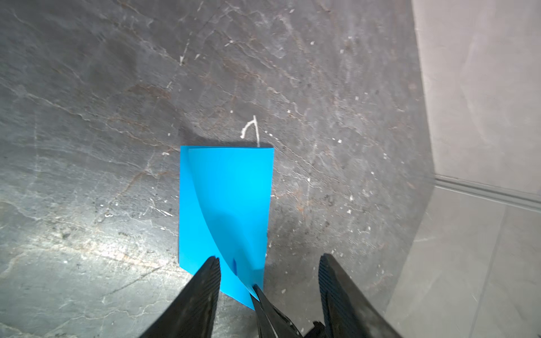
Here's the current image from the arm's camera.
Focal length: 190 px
[request] Give me the range from the camera to the surface at (x=355, y=187).
[reply] 0.340 m, roughly.
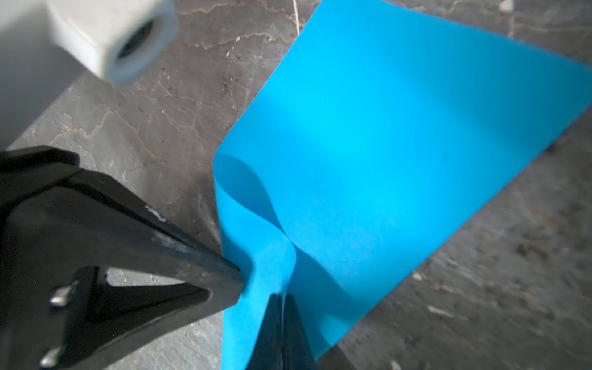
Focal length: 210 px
[request] Give me the range from the camera to the surface at (x=530, y=263).
[reply] 0.065 m, roughly.
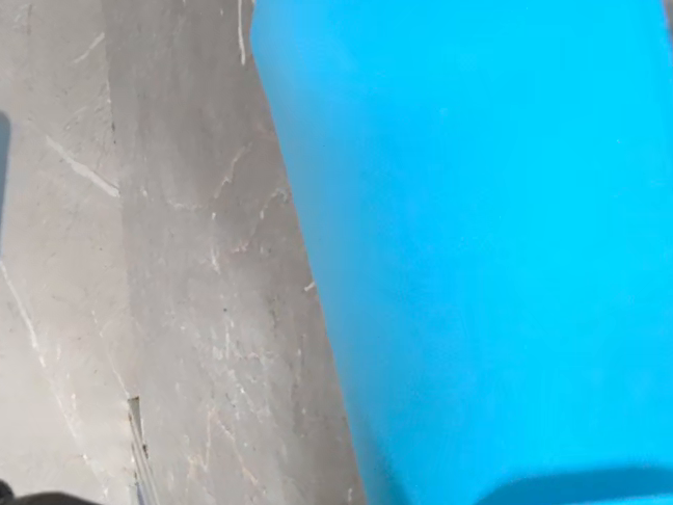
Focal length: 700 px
[request] Give me the range from the camera to the surface at (x=595, y=4).
[reply] 0.075 m, roughly.
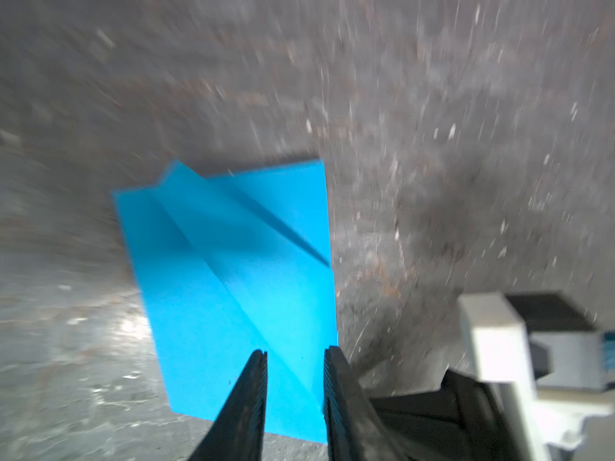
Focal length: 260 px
[request] Give me the range from the camera to the surface at (x=473, y=143).
[reply] 0.194 m, roughly.
